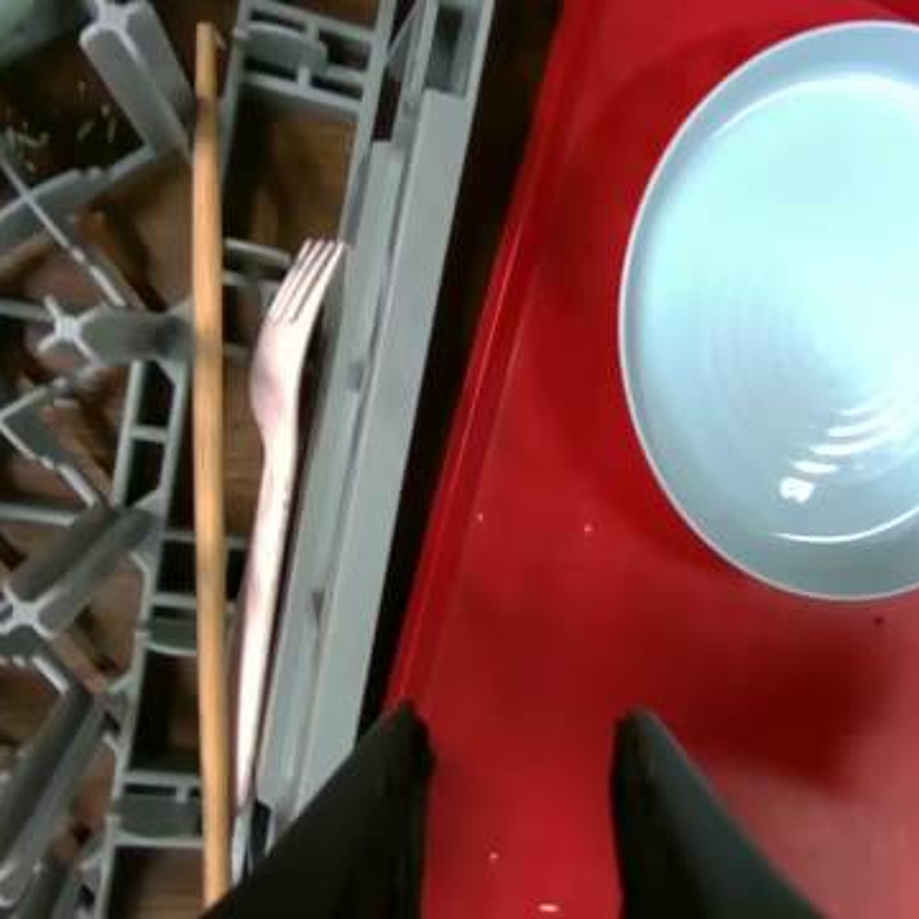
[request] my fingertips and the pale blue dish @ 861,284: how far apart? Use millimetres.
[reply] 241 mm from the fingertips.
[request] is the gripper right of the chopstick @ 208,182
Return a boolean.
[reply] true
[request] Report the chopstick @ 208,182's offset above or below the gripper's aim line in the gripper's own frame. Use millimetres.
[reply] Shift 45 mm up.
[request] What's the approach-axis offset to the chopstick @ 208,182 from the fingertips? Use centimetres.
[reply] I'd say 14.0 cm.
